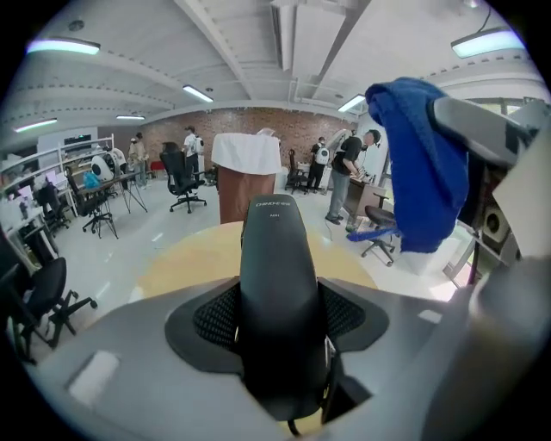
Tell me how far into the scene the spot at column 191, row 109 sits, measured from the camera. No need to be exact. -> It's roughly 10 feet from the lens.
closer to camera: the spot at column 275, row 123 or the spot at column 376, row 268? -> The spot at column 376, row 268, I think.
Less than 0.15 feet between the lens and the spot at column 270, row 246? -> No
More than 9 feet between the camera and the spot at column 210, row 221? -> No
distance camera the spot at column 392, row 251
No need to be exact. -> About 5 feet.
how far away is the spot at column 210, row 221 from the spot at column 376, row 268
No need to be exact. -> 7 feet
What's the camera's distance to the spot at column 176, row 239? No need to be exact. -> 4 feet from the camera.
